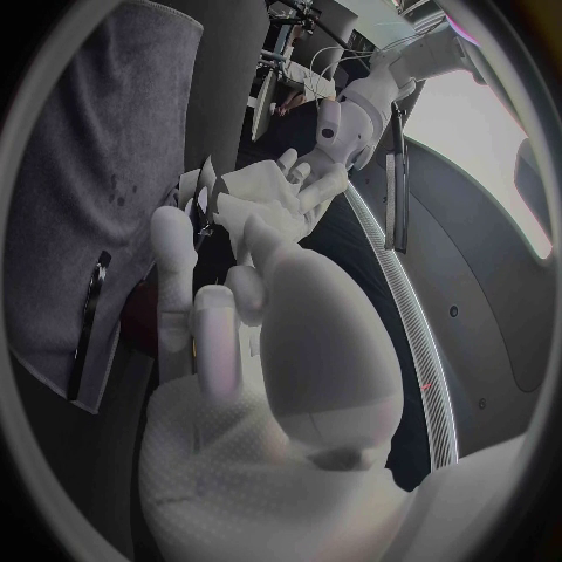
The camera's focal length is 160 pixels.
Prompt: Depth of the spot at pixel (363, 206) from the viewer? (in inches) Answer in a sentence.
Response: Measured from the camera, the spot at pixel (363, 206) is 68.0 in away.

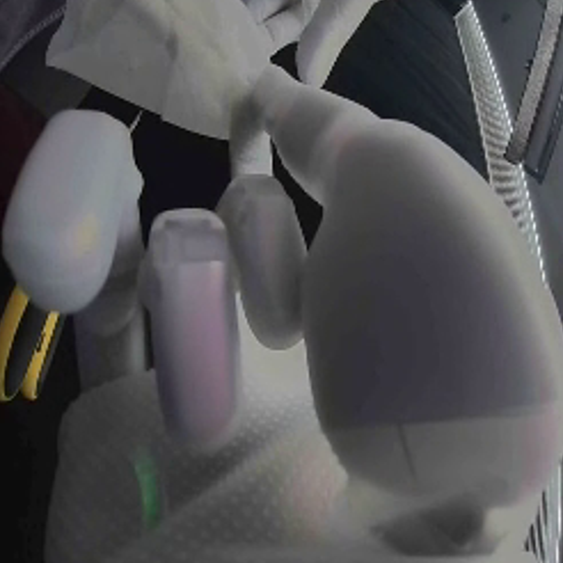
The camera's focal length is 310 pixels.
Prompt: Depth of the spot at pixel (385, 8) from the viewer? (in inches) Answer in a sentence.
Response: Measured from the camera, the spot at pixel (385, 8) is 50.0 in away.

